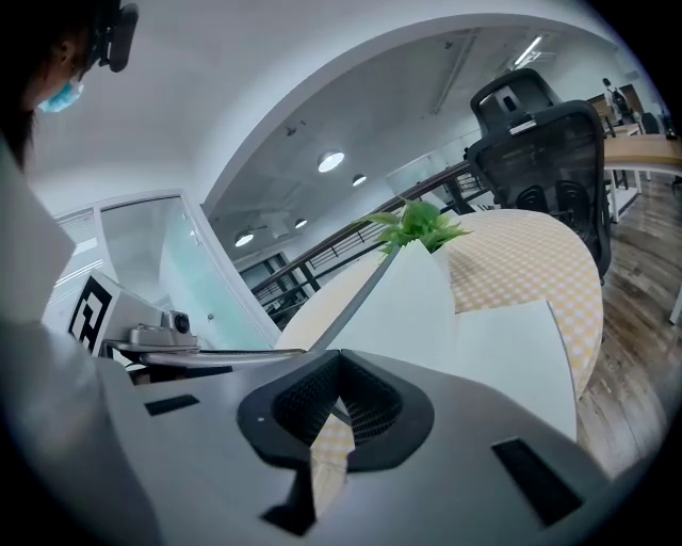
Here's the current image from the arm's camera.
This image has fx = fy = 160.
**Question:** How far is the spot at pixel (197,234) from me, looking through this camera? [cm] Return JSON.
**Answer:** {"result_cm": 128.8}

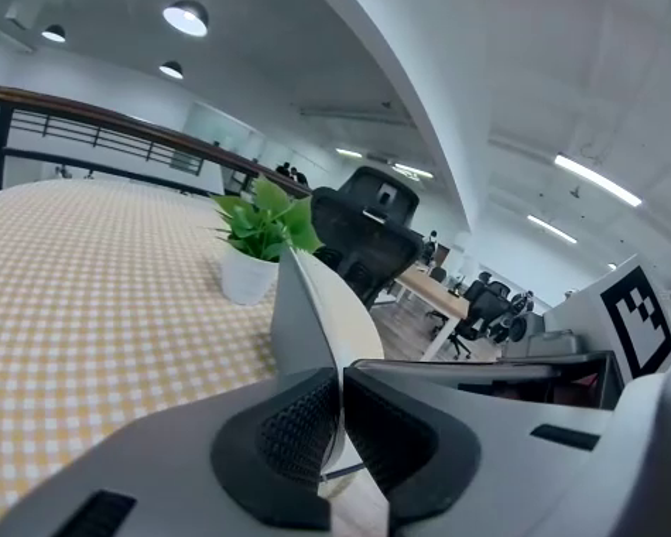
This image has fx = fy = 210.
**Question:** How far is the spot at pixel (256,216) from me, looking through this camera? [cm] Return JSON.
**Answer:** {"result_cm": 31.5}

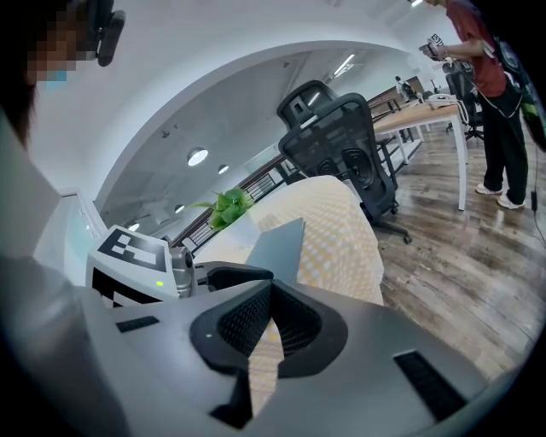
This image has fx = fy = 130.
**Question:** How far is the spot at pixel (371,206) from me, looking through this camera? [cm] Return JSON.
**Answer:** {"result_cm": 62.2}

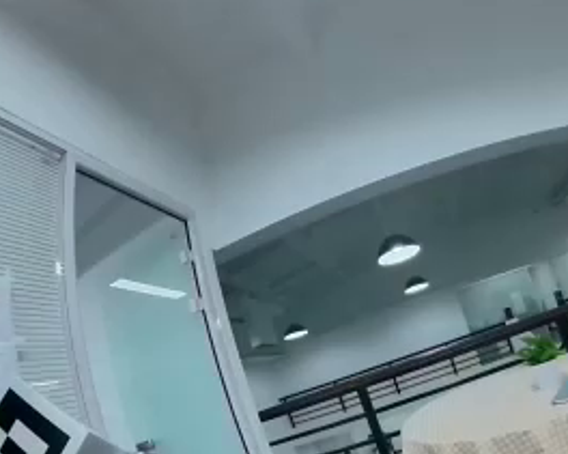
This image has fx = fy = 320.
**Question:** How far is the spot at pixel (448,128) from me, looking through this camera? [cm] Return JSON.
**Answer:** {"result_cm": 198.7}

